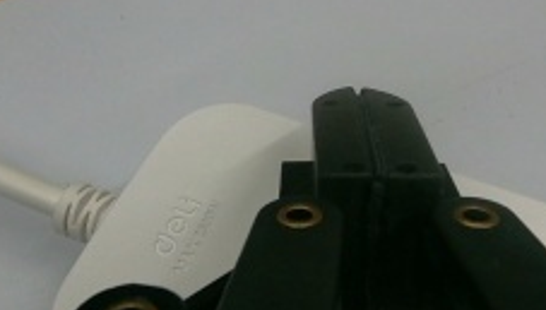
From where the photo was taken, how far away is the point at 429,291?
3.11 inches

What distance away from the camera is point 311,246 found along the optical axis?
71mm

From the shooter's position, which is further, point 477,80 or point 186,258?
point 477,80

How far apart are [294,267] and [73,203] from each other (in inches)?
2.79

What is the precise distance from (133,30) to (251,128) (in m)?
0.086

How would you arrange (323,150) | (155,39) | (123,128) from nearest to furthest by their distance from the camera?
1. (323,150)
2. (123,128)
3. (155,39)

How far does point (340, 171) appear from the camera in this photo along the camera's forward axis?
0.085m

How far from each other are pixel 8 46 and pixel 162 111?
0.200 ft

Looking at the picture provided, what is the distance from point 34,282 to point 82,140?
0.044 meters

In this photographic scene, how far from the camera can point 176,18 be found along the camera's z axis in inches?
7.39

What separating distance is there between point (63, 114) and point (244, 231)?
0.088 meters

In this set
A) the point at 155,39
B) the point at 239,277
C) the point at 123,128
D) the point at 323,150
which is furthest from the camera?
the point at 155,39

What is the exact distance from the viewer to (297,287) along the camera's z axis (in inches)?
2.50

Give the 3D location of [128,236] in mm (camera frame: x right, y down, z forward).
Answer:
(-28, 16, 106)

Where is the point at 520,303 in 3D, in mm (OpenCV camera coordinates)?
(29, 17, 58)

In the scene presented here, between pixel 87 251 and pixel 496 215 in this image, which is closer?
pixel 496 215

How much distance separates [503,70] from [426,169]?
105 millimetres

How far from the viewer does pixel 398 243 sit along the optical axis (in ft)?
0.277

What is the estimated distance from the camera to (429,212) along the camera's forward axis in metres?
0.083

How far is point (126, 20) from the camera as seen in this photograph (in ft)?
0.616

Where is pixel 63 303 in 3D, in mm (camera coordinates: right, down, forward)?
(-38, 27, 99)

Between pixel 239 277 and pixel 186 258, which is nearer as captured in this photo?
pixel 239 277

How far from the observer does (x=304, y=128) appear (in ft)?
0.370
